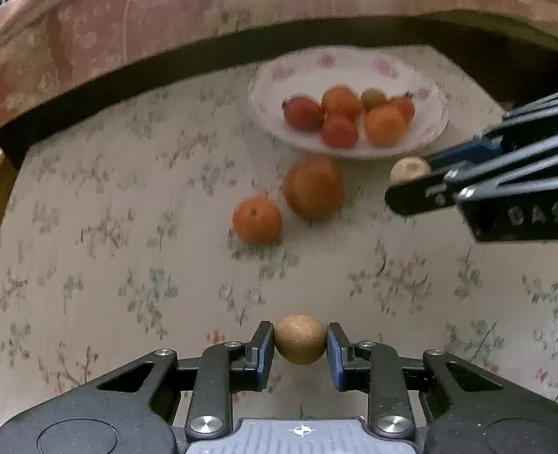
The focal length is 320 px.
1. Compute the depth of the point at (x=146, y=331) in camera coordinates. I need it in metres. A rough figure will do. Leave out the unit.
0.19
2. Give the depth of the point at (x=546, y=286) relative to the camera. I need it in metres. A rough figure will do. Leave out the unit.
0.18
3. The point at (x=183, y=89) is how far from the camera? I need it in metres. A rough figure will do. Leave out the unit.
0.34
4. Guess how far the point at (x=336, y=213) is from the lens. I need it in metres. A rough figure will do. Leave out the unit.
0.23
5. Compute the depth of the point at (x=151, y=260) in camera coordinates. I need it in metres. A rough figure will do. Leave out the unit.
0.22
6. Please report the distance between the lens and the point at (x=274, y=319). I need it in metres. A rough figure will do. Leave out the unit.
0.19
